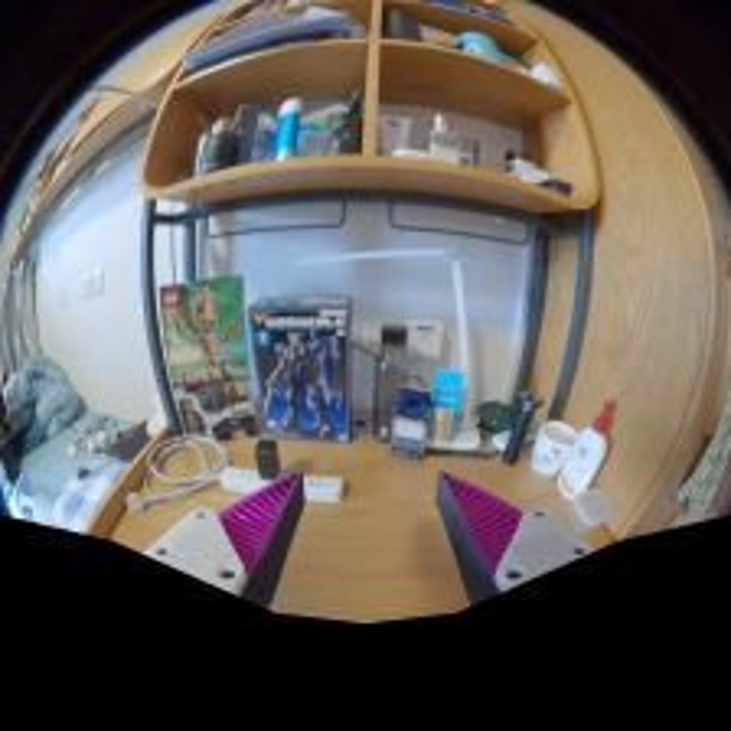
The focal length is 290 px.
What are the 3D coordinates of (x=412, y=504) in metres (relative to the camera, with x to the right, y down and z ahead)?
(0.081, 0.244, 0.453)

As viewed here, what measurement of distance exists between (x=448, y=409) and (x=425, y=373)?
0.191 meters

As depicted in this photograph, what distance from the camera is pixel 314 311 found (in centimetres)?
49.6

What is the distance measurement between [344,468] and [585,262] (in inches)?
25.17

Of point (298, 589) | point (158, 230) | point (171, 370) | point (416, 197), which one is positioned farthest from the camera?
point (158, 230)

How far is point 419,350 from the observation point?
66.5cm

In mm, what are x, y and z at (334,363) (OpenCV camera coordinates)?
(-60, -1, 539)

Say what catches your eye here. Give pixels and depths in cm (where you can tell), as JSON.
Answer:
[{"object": "coiled cable", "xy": [181, 465]}, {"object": "white charger", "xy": [324, 491], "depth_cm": 44.7}]

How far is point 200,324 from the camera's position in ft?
1.684

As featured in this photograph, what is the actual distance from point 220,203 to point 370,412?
0.623 meters

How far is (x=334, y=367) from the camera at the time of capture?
542 millimetres

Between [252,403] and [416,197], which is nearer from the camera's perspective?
[416,197]

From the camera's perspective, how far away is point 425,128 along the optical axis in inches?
18.46

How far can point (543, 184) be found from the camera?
1.133 feet

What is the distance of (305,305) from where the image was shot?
50.0 cm

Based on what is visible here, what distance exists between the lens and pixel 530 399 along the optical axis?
0.479 metres

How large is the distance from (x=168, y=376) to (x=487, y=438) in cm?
75.1
